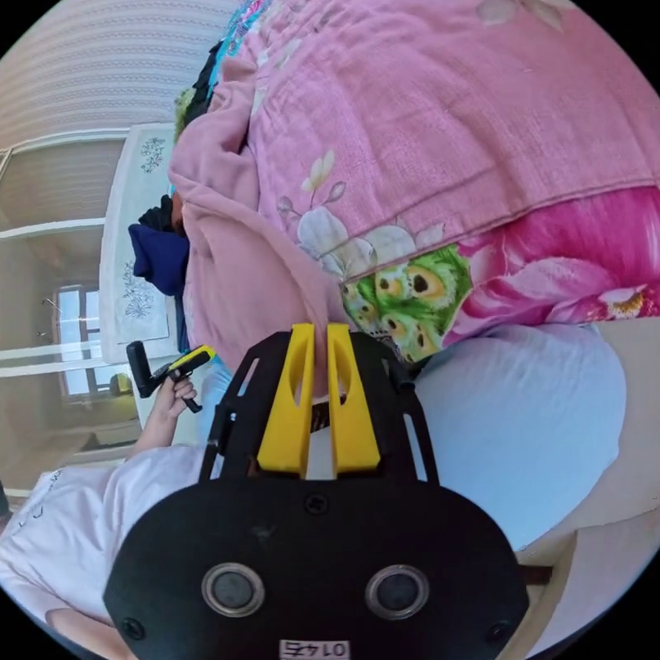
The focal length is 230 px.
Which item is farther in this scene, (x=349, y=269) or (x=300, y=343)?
(x=349, y=269)

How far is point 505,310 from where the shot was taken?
10.4cm

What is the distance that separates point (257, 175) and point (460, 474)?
0.332 meters

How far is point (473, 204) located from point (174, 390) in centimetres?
54.3

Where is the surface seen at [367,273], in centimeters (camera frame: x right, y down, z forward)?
(2.8, -4.1, 16.1)

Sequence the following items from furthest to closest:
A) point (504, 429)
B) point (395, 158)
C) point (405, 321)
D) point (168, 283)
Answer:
1. point (168, 283)
2. point (405, 321)
3. point (395, 158)
4. point (504, 429)

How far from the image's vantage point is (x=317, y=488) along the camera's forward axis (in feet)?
0.158

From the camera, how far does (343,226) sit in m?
0.153

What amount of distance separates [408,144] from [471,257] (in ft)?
0.243

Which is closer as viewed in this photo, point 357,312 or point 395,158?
point 395,158

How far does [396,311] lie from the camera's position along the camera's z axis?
0.543 ft

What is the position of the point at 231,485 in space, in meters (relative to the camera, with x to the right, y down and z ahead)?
(-0.024, 0.039, 0.046)

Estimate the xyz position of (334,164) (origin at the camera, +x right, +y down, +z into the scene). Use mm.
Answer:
(5, -121, 142)

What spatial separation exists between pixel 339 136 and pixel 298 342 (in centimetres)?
15.4

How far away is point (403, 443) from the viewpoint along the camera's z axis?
0.064 m

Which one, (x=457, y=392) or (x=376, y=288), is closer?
(x=457, y=392)

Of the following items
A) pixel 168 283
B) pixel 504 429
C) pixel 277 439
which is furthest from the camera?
pixel 168 283

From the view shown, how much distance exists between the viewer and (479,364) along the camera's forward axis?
0.124 m

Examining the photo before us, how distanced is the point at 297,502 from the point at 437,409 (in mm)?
115

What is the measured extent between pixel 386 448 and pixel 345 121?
19.9 cm

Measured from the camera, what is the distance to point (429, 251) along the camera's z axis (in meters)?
0.125

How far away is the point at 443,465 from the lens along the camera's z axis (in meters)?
0.104

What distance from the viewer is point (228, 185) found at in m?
0.227
